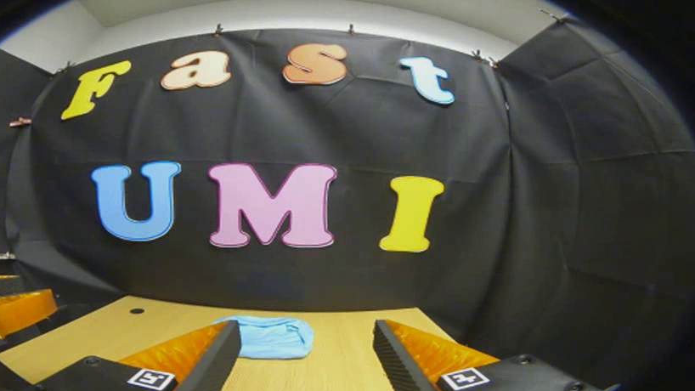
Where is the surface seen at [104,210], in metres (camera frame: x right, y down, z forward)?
(-0.764, 0.013, 0.534)

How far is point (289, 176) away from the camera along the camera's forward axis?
67.8 cm

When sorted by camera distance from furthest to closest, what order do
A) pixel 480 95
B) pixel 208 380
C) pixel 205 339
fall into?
1. pixel 480 95
2. pixel 205 339
3. pixel 208 380

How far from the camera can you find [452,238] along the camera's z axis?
0.819m

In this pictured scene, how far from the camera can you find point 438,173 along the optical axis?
2.510 feet

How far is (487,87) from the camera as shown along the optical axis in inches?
29.37

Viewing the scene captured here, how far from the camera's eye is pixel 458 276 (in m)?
0.822

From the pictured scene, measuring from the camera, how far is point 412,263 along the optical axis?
2.650 ft

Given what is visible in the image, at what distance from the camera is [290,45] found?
62.0cm

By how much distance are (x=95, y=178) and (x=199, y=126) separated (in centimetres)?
42.4

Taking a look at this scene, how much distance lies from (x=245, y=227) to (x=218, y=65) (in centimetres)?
57.6

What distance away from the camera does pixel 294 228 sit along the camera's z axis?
706mm

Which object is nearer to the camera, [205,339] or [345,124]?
[205,339]

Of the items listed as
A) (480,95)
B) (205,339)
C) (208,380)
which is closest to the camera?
(208,380)

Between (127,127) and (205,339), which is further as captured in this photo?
(127,127)

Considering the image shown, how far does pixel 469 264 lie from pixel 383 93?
69.8 cm

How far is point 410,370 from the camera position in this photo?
7.9cm

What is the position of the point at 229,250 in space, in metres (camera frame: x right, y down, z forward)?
(-0.341, 0.176, 0.679)

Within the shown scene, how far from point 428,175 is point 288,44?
2.025ft

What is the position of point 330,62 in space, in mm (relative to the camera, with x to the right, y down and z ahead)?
(-27, -452, 655)

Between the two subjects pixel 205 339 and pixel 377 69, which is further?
pixel 377 69

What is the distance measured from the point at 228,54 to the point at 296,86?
255 mm

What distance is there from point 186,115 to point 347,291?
0.792 m
